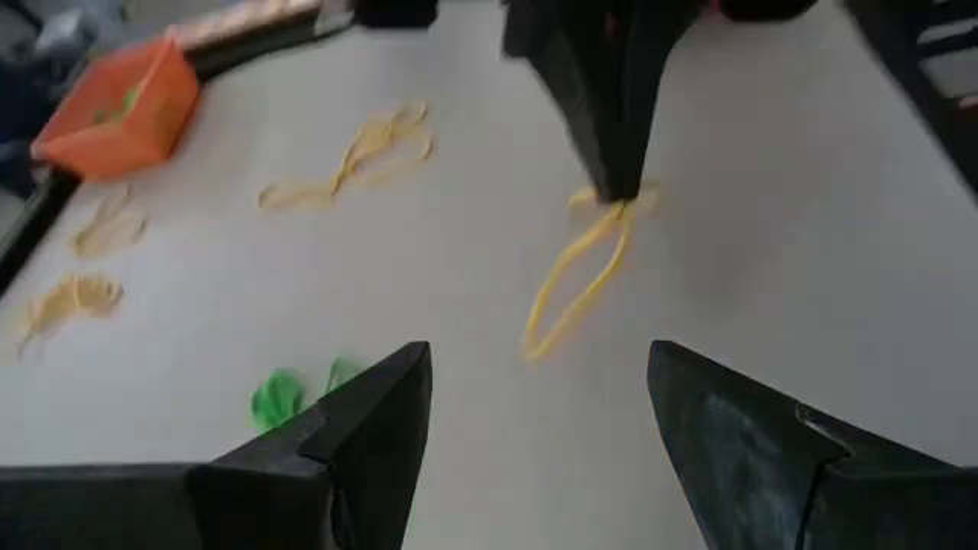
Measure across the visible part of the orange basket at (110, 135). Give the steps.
Real size ≈ 16.5 cm
Edges: (84, 174), (175, 42)
Apparent size = √((175 - 84)² + (174 - 42)²) = 160 px
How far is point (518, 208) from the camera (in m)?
0.323
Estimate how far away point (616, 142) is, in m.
0.168
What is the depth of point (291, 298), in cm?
34.1
